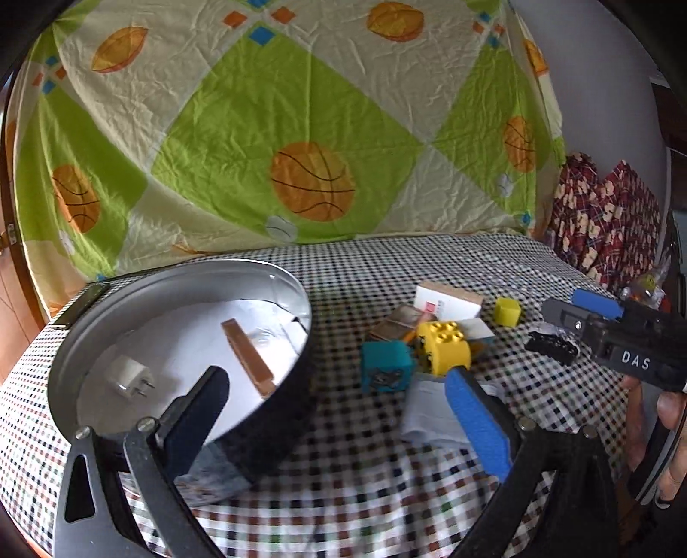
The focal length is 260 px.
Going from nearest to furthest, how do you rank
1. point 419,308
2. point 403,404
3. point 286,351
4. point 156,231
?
point 403,404, point 286,351, point 419,308, point 156,231

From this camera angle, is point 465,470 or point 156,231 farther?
point 156,231

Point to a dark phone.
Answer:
(82,303)

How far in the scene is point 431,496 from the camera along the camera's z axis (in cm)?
12.4

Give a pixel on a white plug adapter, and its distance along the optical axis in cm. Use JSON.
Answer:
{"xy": [129, 380], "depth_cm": 17.4}

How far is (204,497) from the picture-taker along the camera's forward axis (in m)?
0.112

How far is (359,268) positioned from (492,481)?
360mm

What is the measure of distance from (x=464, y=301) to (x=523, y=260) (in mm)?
353

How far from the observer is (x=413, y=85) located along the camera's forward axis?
38.6 cm

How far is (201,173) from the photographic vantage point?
393mm

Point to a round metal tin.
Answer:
(77, 339)

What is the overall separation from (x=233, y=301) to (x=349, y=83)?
0.428m

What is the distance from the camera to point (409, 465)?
5.72 inches

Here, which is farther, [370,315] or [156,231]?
[156,231]

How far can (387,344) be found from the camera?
21.9 centimetres

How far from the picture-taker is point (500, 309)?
0.275 metres

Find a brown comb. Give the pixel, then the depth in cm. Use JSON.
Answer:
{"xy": [248, 359], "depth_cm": 20.5}

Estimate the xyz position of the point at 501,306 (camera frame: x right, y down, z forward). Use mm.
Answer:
(203, 16, 275)

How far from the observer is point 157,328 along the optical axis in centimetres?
27.3

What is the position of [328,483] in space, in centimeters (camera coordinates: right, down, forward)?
(-0.5, 12.4, 13.9)

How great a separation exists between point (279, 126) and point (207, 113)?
13.5cm
